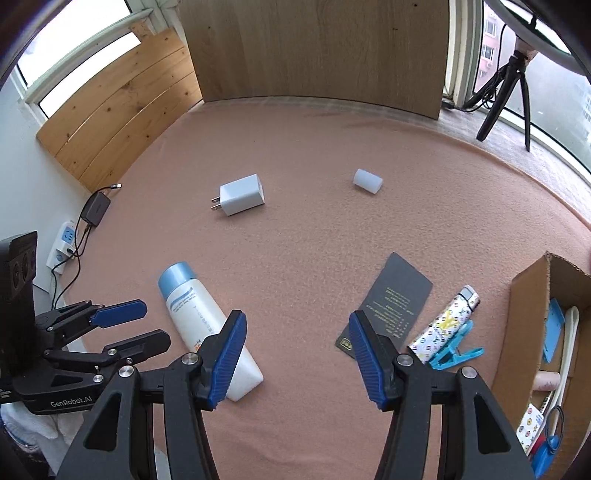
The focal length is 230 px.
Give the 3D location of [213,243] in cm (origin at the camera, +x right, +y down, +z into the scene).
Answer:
(-9.4, -1.4, 24.6)

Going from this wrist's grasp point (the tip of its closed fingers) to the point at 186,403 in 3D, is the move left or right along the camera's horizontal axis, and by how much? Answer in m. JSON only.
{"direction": "left", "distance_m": 0.035}

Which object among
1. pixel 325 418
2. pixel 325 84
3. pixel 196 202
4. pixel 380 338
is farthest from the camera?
pixel 325 84

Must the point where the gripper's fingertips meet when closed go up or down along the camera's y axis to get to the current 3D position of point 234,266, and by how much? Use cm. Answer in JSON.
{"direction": "up", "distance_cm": 2.6}

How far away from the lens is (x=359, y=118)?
0.979ft

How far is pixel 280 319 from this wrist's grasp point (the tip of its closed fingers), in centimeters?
7.0

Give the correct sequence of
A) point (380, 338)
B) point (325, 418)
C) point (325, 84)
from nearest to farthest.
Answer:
1. point (380, 338)
2. point (325, 418)
3. point (325, 84)

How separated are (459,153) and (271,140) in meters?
0.281

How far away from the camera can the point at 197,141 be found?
1.199 feet

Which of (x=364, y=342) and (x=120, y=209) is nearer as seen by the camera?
(x=364, y=342)

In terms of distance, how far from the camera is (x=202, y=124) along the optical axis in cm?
39.8

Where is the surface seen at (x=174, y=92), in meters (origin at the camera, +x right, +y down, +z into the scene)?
(-0.322, -0.430, 0.418)

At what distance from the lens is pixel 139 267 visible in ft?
0.846

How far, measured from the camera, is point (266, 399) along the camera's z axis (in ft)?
0.540

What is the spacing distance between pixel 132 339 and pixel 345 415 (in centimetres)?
17.2

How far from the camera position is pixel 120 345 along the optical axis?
11.3cm

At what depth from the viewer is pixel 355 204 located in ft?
0.757

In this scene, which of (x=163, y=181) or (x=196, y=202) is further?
(x=163, y=181)

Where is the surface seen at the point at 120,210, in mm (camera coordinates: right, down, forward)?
(-336, -87, 333)

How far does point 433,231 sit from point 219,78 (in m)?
0.545

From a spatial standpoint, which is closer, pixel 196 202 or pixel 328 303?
pixel 328 303

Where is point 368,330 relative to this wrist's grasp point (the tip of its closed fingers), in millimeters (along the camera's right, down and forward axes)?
(31, -3, -34)

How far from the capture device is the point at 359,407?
0.148 m

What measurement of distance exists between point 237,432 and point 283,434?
0.043m

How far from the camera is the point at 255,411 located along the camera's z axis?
0.527 ft

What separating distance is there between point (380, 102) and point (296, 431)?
46.7cm

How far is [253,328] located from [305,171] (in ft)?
0.620
